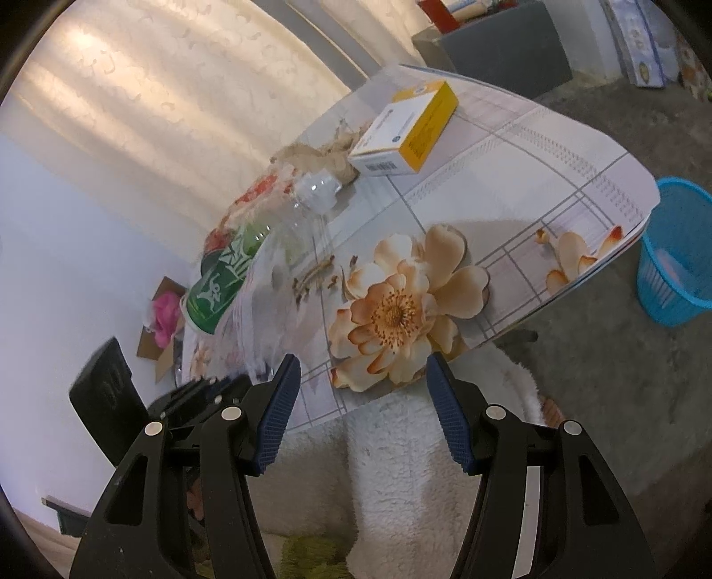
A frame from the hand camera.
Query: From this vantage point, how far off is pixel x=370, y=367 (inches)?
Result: About 8.5 inches.
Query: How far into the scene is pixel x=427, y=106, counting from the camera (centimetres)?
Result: About 26.4 centimetres.
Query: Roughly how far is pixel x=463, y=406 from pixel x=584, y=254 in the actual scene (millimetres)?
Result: About 138 millimetres.
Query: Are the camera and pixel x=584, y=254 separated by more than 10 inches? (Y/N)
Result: N.
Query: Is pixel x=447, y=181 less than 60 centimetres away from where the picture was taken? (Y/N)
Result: Y.
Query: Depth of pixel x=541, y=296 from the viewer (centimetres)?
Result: About 15.2 centimetres.
